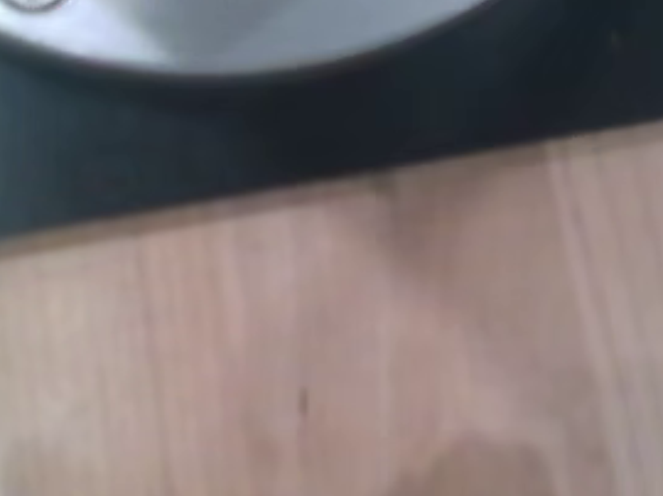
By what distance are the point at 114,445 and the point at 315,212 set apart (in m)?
0.036

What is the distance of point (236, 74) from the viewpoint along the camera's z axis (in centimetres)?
16.1

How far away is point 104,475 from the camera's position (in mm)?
180

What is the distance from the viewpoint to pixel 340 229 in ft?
0.598

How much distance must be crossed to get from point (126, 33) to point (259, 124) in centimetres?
1.7

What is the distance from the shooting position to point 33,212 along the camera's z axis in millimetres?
177

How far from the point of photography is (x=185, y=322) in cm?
18.1

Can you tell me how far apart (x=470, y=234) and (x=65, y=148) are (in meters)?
0.049

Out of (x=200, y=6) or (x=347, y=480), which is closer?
(x=200, y=6)

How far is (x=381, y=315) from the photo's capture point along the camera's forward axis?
18.2 cm

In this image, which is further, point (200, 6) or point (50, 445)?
point (50, 445)

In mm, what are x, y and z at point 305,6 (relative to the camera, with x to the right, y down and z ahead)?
(-3, -25, 156)

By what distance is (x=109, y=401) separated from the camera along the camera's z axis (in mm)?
180

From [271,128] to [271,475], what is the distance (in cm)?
4.4

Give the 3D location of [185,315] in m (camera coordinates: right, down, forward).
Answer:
(-0.017, 0.008, 0.181)

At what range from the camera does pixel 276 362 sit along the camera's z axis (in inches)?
7.14

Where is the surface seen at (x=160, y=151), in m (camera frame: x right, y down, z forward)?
(-0.018, -0.011, 0.163)

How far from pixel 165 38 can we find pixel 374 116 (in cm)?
2.4

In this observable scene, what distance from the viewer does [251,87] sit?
16.3 cm
